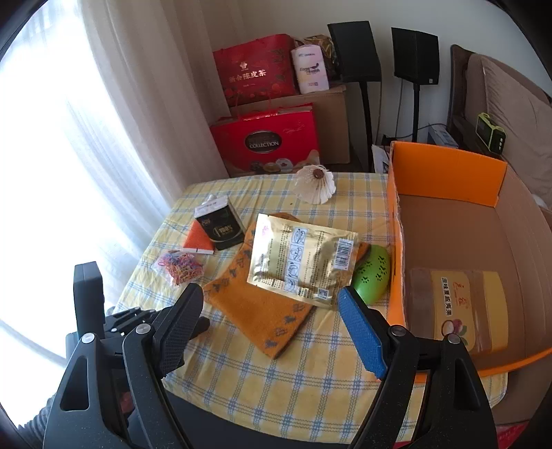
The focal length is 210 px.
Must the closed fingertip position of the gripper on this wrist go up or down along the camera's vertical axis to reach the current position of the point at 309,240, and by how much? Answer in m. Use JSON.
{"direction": "up", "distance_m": 0.025}

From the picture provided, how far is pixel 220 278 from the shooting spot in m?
0.268

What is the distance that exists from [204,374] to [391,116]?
42.61 inches

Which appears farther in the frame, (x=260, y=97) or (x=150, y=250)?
(x=260, y=97)

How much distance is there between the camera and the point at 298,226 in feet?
0.757

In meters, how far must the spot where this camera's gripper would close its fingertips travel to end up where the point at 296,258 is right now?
0.102

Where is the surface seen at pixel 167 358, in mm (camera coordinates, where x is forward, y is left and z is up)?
(62, 39, -48)

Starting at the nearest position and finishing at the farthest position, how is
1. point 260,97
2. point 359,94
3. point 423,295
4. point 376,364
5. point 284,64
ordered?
point 376,364, point 423,295, point 284,64, point 260,97, point 359,94

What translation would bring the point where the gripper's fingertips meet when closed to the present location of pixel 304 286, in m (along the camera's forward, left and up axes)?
(0.097, -0.036, -0.026)

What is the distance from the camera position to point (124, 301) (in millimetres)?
298

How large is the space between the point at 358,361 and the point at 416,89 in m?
0.924

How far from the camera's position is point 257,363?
0.635 ft

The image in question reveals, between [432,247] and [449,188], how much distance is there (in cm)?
12.2

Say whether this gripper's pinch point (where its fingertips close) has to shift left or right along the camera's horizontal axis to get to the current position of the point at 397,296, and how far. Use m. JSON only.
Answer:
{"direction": "right", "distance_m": 0.103}

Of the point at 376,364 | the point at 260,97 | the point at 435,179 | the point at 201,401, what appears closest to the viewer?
the point at 376,364

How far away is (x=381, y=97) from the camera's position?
0.706 m

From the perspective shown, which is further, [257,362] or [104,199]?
[104,199]

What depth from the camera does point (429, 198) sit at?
0.908 feet

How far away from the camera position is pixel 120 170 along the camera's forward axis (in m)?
0.361

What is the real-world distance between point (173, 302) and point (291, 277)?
17.5 centimetres

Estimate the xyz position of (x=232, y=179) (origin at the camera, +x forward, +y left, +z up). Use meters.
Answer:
(0.447, 0.083, 0.108)

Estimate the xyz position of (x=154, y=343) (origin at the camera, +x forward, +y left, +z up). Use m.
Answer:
(0.063, 0.043, -0.042)

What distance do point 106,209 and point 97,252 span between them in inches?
4.61

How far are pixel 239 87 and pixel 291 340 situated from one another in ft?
2.181

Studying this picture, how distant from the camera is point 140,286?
1.019ft

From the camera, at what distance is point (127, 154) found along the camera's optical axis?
1.141ft

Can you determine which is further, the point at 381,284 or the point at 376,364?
the point at 381,284
